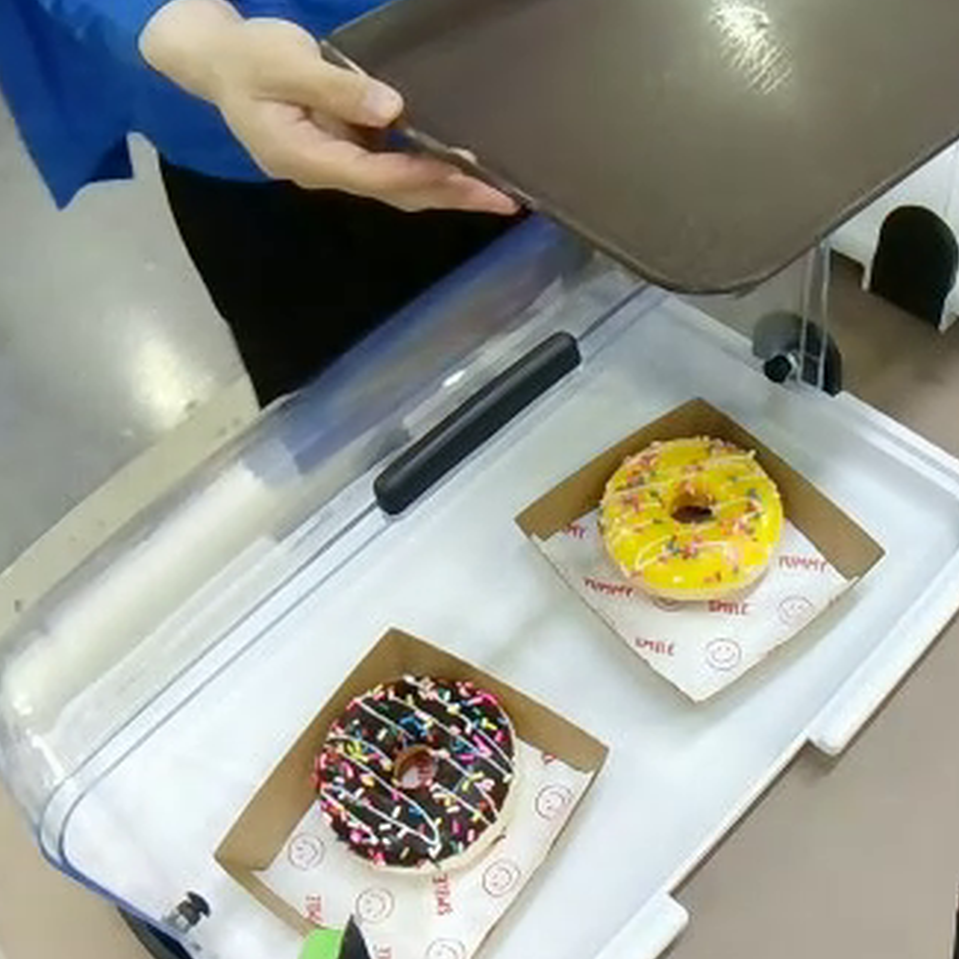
Quick check: width of the yellow donut at x=689, y=507 (cm)?

9.3 cm

Which is at less depth: the sprinkled chocolate donut at x=413, y=772 or the yellow donut at x=689, y=507?

The sprinkled chocolate donut

What is the depth value of the dark brown tray (cm)?

45.4 cm

